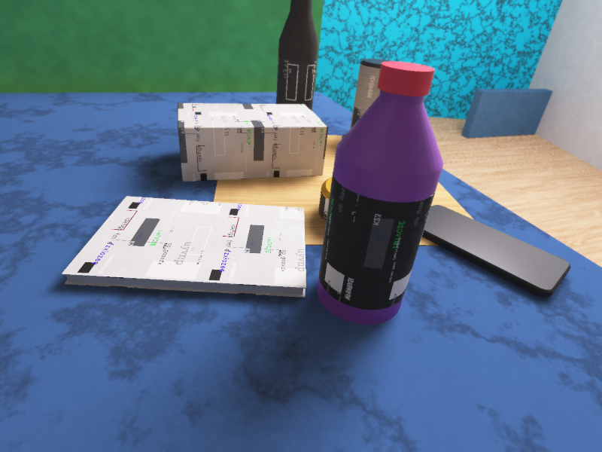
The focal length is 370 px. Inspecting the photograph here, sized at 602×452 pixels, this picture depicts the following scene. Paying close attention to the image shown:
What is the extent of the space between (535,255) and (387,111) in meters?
0.243

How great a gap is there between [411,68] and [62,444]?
26.9cm

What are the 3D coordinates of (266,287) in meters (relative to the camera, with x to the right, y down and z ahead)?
(-0.026, 0.047, 0.288)

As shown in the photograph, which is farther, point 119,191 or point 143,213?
point 119,191

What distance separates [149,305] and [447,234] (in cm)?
28.1

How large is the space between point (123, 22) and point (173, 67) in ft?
0.391

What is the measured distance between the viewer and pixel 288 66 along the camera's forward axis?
55.8 centimetres

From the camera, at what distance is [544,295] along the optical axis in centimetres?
31.3

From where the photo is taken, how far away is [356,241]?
241 millimetres

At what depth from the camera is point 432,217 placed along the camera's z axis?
40.2 centimetres

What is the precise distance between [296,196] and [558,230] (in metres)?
2.030

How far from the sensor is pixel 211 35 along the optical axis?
812mm

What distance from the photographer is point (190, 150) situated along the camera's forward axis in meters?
0.426

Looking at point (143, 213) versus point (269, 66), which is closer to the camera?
point (143, 213)

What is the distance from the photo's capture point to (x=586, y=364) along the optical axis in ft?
0.851

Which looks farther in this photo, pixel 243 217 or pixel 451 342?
pixel 243 217

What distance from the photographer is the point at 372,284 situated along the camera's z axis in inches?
10.01

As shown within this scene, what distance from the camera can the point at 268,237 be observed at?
0.340m

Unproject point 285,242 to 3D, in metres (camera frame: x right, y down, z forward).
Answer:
(-0.014, 0.015, 0.336)

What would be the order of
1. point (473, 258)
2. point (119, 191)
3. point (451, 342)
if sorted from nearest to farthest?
point (451, 342), point (473, 258), point (119, 191)

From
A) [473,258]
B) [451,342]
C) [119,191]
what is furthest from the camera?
[119,191]

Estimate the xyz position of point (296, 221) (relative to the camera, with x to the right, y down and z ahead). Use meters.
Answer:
(-0.005, -0.004, 0.368)
